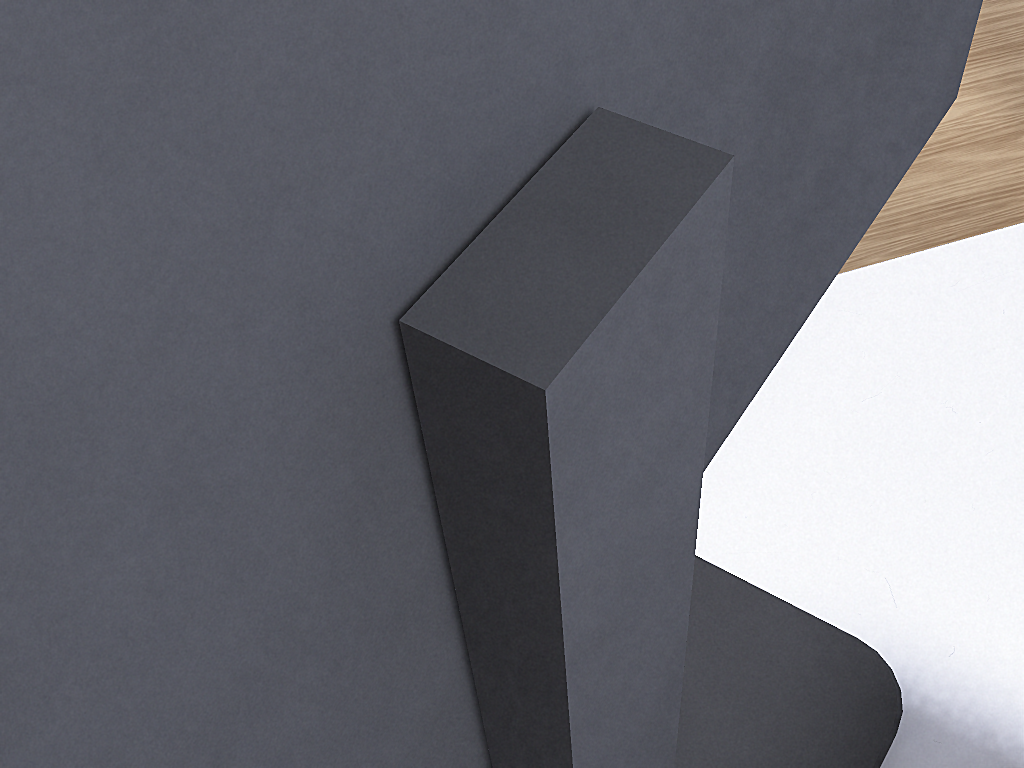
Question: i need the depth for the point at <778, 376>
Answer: 51.8 centimetres

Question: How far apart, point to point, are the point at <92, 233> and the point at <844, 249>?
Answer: 33.5 centimetres

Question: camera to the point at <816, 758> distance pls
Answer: 40.3 centimetres

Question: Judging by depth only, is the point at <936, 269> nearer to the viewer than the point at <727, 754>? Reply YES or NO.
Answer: NO

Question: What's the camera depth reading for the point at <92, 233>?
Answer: 11.9 centimetres

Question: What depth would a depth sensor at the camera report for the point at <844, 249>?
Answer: 41.5 centimetres

